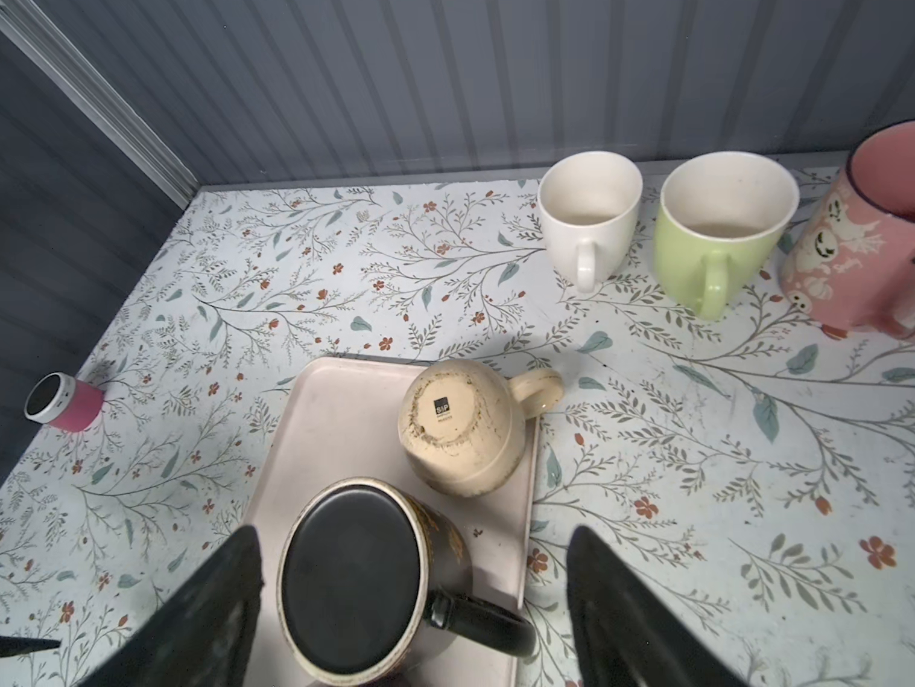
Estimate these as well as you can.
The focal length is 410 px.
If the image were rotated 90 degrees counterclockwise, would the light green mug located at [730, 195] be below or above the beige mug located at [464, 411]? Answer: above
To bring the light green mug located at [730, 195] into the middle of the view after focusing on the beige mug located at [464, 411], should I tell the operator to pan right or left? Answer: right
